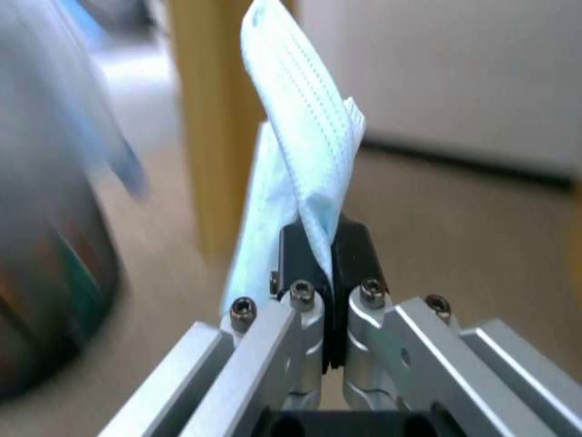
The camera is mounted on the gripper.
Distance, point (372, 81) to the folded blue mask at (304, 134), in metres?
0.887
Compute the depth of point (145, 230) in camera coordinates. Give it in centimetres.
67.2
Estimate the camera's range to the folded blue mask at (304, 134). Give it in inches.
4.7
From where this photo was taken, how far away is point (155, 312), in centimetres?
50.6
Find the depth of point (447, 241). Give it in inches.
23.8
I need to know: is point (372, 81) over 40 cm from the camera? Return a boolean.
true
